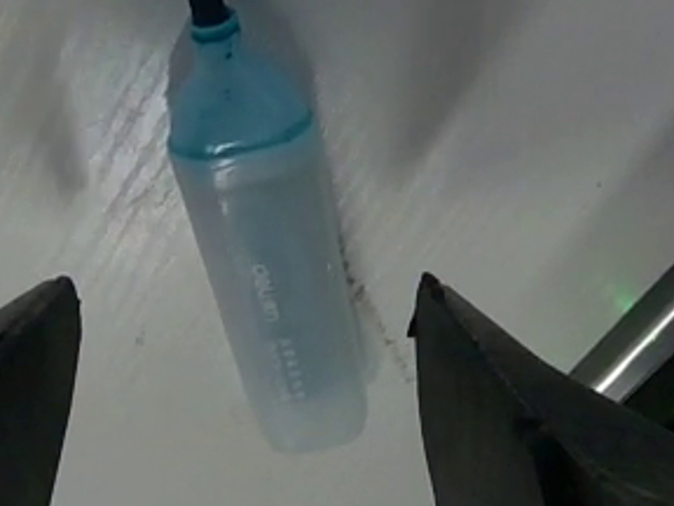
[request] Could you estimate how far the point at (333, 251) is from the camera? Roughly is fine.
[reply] about 16 centimetres
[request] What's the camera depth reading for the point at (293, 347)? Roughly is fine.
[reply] about 17 centimetres
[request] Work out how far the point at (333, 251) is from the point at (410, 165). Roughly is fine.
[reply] about 2 centimetres
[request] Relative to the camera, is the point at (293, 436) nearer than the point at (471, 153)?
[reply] no
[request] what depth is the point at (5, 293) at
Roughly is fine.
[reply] about 17 centimetres
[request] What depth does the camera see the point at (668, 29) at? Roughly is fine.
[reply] about 15 centimetres
